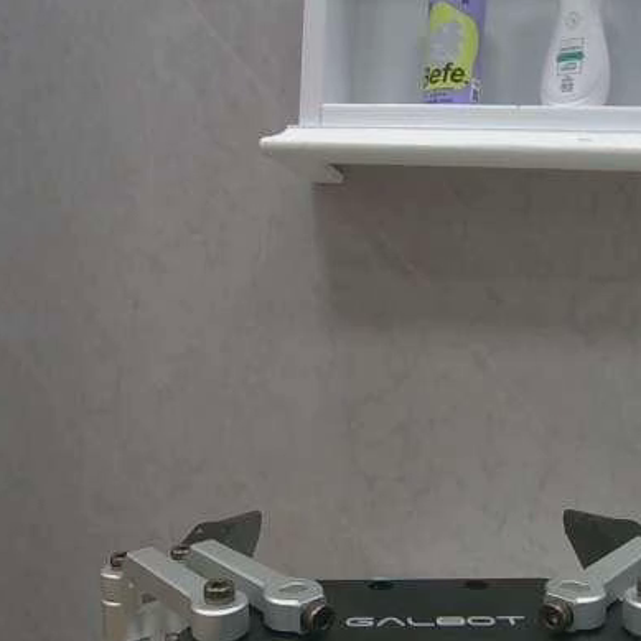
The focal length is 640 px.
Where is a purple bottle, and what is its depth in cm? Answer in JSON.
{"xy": [455, 4], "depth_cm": 45.5}
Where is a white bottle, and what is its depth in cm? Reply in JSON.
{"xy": [577, 73], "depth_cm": 44.2}
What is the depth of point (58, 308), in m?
0.62
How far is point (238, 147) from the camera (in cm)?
56.9
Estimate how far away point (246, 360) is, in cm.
59.3
